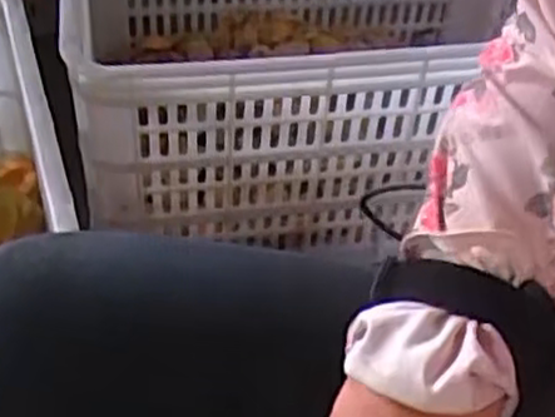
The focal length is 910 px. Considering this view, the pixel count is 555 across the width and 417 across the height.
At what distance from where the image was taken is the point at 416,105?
31.72 inches

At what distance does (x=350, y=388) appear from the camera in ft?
1.182

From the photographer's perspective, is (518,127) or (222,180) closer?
(518,127)

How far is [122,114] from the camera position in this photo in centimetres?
75.1

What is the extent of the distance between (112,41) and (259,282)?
626 millimetres

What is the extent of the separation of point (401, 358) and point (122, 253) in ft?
0.684

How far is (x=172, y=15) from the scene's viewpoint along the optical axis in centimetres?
106.6

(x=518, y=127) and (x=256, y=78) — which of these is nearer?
(x=518, y=127)

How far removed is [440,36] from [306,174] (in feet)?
1.392

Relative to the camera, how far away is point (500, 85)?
37.6cm

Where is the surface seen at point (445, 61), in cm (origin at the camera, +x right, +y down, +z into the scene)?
(14.2, -12.4, 76.1)

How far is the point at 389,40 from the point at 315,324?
71.0cm

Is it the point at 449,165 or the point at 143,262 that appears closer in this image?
the point at 449,165

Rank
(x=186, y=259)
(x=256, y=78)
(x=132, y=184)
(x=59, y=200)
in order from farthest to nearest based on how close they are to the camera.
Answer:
(x=132, y=184) → (x=256, y=78) → (x=59, y=200) → (x=186, y=259)

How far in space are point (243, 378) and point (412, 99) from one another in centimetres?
34.0

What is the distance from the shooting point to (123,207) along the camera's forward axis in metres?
0.851

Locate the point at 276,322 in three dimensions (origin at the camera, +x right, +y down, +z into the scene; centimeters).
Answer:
(-0.1, 6.5, 52.8)

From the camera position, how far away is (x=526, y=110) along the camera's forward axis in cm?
36.7

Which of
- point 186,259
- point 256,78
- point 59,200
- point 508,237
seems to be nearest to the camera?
point 508,237

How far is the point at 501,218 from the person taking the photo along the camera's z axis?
1.151ft

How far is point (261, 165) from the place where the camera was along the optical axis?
832 mm

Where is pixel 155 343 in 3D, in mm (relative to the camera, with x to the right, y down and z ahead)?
(-70, 78, 534)

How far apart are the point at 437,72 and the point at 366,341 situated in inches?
18.19
